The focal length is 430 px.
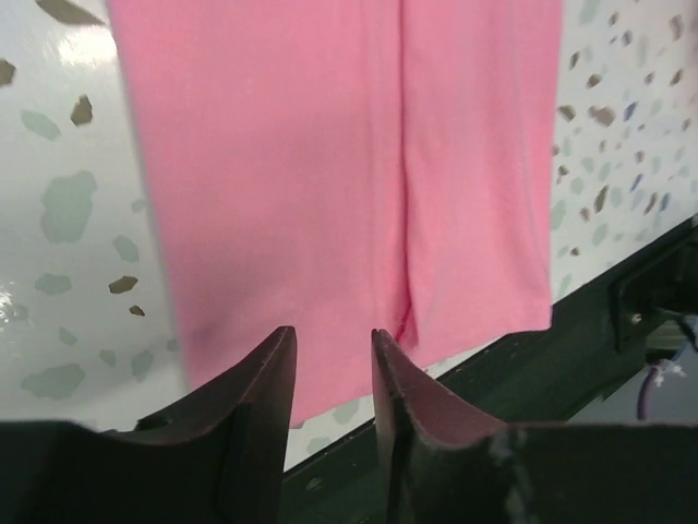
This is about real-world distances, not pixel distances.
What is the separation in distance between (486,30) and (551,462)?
0.24m

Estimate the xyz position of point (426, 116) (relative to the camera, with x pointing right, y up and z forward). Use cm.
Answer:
(3.7, 7.7, 21.9)

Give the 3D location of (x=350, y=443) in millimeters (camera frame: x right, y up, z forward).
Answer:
(-3, -103, 246)

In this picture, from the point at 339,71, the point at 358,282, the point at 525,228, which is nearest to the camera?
the point at 339,71

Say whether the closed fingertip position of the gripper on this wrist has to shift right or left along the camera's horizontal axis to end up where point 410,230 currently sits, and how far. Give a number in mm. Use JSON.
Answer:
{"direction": "right", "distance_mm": 38}

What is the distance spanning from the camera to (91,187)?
0.15 meters

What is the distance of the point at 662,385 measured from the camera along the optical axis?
0.43 meters

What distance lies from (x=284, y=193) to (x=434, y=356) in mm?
140

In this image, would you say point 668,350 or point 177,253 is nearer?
point 177,253

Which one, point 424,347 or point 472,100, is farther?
point 424,347

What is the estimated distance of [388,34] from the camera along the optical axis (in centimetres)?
19.7

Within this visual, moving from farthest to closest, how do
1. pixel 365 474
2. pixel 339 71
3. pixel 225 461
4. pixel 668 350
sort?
pixel 668 350 → pixel 365 474 → pixel 339 71 → pixel 225 461

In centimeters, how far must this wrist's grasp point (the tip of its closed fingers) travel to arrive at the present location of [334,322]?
7.3

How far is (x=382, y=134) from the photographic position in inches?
8.21

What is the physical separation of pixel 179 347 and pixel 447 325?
155 mm

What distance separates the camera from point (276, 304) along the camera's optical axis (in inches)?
7.96

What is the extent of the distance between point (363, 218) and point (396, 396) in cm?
13.8

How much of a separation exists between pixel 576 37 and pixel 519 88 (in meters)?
0.06

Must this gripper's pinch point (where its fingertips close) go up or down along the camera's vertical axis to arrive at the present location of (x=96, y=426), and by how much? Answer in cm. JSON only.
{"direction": "down", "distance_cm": 4.2}

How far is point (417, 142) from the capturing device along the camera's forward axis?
0.22m

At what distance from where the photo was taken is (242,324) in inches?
7.72

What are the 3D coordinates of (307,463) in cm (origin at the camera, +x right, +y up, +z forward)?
(-2.7, -11.0, 23.5)

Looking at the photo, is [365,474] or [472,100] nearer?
[472,100]

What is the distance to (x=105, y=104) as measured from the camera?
150mm

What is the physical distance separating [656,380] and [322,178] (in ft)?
1.37

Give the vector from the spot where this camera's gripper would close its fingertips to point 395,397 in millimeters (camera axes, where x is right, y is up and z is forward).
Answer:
(16, -2, -62)

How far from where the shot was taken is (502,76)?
0.24m
